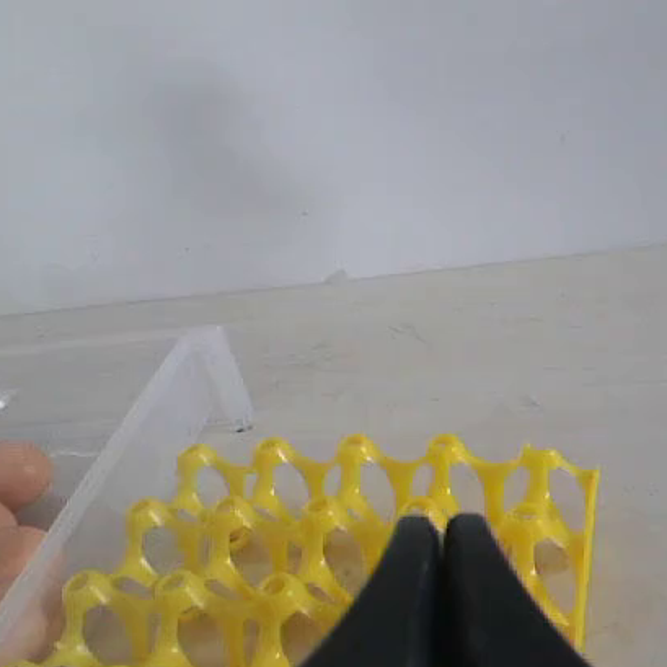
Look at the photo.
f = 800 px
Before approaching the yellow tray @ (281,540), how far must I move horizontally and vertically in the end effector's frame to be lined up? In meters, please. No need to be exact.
left by 0.08, down by 0.15
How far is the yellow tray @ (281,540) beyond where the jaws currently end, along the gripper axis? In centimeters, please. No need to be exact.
24
